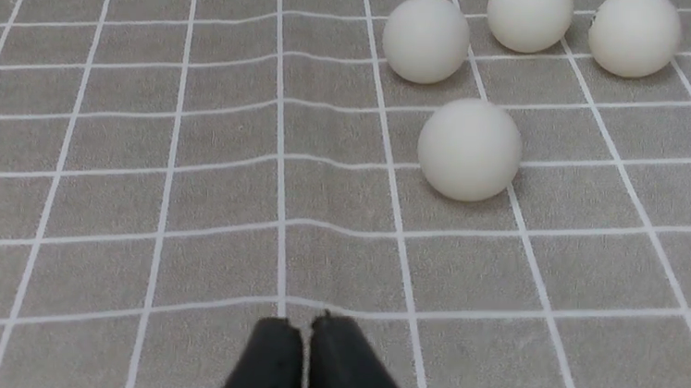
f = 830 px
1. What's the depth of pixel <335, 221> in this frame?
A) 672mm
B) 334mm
B) 334mm
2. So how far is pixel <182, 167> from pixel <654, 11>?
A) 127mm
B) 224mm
B) 224mm
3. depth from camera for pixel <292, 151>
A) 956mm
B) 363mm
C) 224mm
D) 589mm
B) 363mm
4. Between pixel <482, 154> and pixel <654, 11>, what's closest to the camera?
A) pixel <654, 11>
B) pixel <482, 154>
B) pixel <482, 154>
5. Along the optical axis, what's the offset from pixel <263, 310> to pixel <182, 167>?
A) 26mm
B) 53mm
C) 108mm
B) 53mm
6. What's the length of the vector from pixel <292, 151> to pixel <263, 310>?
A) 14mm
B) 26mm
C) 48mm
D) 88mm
D) 88mm
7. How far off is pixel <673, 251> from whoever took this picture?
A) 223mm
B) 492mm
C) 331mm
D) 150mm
C) 331mm
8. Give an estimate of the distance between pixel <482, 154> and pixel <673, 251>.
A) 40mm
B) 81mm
B) 81mm
